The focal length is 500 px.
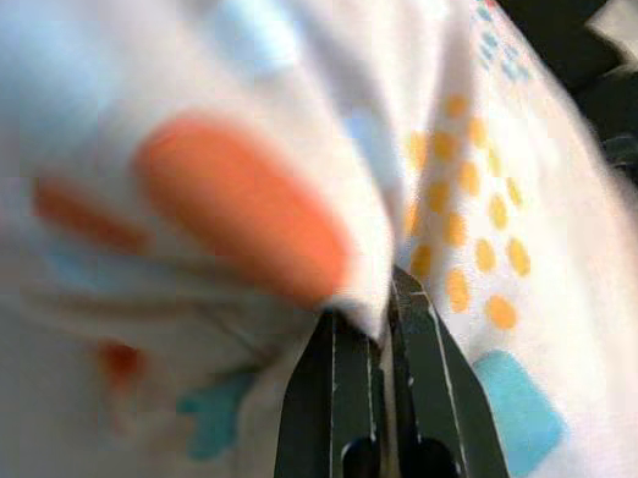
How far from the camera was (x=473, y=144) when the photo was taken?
0.12 meters

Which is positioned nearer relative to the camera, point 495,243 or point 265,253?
point 265,253

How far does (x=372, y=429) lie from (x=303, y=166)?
3.9 centimetres

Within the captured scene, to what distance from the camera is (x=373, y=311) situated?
78mm

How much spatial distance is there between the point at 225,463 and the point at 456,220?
7.0 cm

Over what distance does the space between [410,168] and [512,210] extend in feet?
0.11

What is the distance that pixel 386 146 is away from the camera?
0.327ft

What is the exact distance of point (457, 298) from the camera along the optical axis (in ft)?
0.33

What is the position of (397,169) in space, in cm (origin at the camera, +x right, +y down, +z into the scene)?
(1.6, -1.4, 10.0)

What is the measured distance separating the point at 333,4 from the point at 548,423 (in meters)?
0.09

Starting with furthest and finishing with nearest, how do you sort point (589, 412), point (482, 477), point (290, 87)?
point (589, 412) > point (290, 87) > point (482, 477)

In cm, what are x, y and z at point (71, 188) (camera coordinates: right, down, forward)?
(-3.6, -0.7, 7.3)

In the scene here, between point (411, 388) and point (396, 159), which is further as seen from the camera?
point (396, 159)

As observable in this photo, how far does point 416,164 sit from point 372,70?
0.071ft

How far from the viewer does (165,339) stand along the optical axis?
4.36 inches

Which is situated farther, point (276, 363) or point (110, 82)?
point (276, 363)

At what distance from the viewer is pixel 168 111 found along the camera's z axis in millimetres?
68

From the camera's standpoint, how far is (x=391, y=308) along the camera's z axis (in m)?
0.08

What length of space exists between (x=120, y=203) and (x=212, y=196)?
15 mm

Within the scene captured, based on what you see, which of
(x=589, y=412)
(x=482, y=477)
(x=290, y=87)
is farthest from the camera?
(x=589, y=412)

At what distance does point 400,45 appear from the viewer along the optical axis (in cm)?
11.3

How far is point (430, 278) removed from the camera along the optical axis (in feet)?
0.33

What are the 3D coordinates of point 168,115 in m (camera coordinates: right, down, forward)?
(-0.020, -0.017, 0.068)
